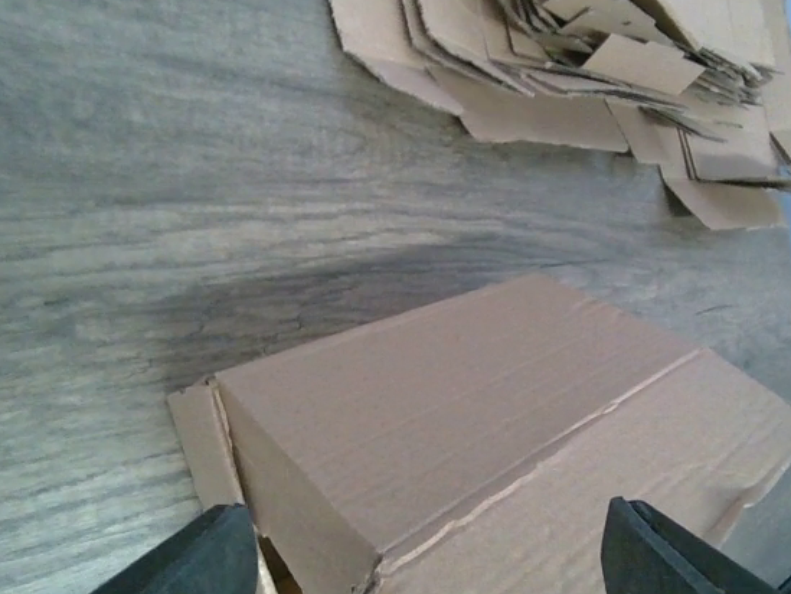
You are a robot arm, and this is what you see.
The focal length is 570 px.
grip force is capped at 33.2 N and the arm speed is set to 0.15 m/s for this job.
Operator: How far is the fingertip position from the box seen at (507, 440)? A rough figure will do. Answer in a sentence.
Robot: It measures 8 centimeters.
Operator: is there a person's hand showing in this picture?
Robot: no, there's no hand in view.
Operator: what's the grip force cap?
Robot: 33.2 N
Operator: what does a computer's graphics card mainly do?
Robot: it mainly handles drawing images and video for the screen.
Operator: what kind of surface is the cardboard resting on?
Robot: a grey wood-grain surface
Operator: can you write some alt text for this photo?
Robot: a brown cardboard box sits between two dark gripper fingers on a grey wood-grain surface, with a pile of flattened cardboard behind it.
